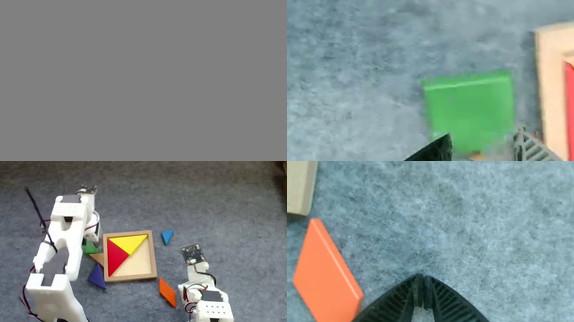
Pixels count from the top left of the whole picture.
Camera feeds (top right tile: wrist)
Input: Exceeds 20 mm in width: the green square at pixel (469, 109)? Answer in JSON.
Output: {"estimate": true}
Input: What's the range from the camera to the green square at pixel (469, 109) (mm)? Answer in JSON.
Output: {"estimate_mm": 133}
